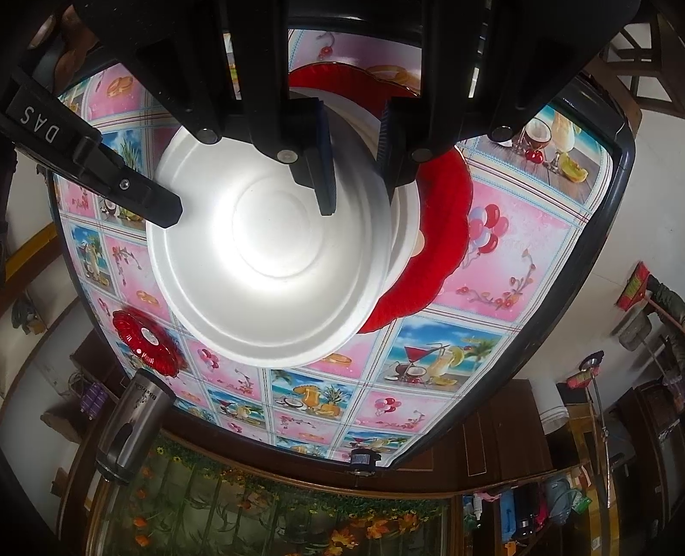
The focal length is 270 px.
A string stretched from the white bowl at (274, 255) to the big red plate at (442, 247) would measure 4.2 inches.
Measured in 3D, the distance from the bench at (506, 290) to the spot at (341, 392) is 10.4 inches.
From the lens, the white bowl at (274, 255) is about 6.0 inches away.
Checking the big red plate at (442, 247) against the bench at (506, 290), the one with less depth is the big red plate.
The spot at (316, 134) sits 2.8 inches from the camera.
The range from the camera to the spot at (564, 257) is 7.7 inches.
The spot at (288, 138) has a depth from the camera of 2.8 inches.
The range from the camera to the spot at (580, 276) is 8.0 inches.
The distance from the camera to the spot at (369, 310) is 4.3 inches.
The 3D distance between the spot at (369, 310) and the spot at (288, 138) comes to 2.9 inches.
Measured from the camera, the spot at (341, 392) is 14.3 inches away.
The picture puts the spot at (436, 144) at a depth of 2.8 inches.
